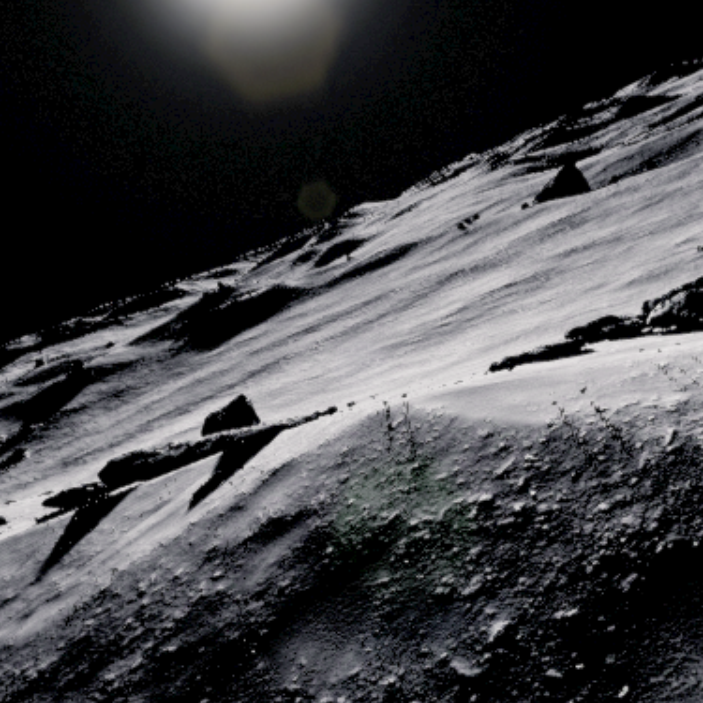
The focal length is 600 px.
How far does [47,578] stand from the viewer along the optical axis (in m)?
8.62

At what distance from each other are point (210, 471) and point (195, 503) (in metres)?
1.74

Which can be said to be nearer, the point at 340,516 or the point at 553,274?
the point at 340,516

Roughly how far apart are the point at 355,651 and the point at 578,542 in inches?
57.6

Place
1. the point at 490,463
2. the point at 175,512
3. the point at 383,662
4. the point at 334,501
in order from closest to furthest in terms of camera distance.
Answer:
the point at 383,662, the point at 490,463, the point at 334,501, the point at 175,512

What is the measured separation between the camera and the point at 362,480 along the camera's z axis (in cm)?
543

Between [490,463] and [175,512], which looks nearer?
[490,463]

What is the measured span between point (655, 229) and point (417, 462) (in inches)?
2259

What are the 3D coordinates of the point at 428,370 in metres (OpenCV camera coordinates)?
(4.42, 0.95, 35.56)

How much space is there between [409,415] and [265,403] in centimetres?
4404

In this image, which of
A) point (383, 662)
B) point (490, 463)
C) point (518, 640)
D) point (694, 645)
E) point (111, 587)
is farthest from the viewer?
point (111, 587)

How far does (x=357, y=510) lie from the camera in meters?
5.08

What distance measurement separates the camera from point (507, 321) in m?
43.4

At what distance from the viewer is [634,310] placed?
96.2ft

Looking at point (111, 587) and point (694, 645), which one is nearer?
point (694, 645)

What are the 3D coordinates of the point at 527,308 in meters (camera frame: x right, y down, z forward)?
(13.09, -3.38, 45.15)

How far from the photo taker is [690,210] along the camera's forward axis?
183 ft

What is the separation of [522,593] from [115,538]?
6.89 metres

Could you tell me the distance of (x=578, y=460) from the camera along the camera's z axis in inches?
164

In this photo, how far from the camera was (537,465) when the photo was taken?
435cm

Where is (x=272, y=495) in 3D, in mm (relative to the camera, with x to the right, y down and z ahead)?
(-786, 1386, 6118)

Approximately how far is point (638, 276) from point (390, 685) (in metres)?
42.6

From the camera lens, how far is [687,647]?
283 cm
